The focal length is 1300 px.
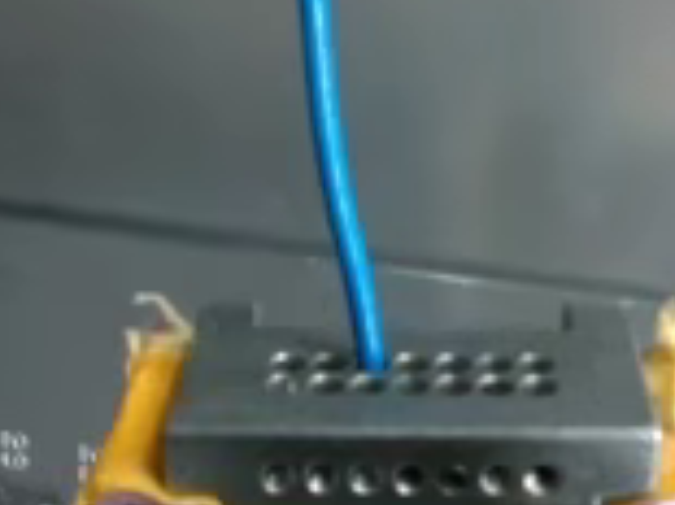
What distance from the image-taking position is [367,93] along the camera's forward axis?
0.254m

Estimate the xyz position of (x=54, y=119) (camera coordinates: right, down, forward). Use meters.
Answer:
(-0.060, -0.028, 0.281)

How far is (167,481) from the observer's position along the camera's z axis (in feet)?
0.377

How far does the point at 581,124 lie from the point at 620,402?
134 millimetres

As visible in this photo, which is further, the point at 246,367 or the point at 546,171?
the point at 546,171

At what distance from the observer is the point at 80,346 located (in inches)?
11.40

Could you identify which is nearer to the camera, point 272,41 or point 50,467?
point 272,41

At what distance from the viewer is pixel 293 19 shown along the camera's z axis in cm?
25.7

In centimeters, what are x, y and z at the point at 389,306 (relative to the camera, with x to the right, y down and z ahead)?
(1.0, 1.1, 26.1)

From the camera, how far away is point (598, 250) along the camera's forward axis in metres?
0.243

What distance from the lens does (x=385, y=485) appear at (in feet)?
0.368

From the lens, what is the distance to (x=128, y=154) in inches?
10.88

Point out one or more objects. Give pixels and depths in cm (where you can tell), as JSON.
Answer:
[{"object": "blue cable", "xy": [328, 76]}, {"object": "grey connector", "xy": [402, 376], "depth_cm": 11.8}]

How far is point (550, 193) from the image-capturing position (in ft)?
0.800

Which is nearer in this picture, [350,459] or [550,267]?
[350,459]

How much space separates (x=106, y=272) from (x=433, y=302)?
0.242ft

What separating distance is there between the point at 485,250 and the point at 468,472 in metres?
0.142
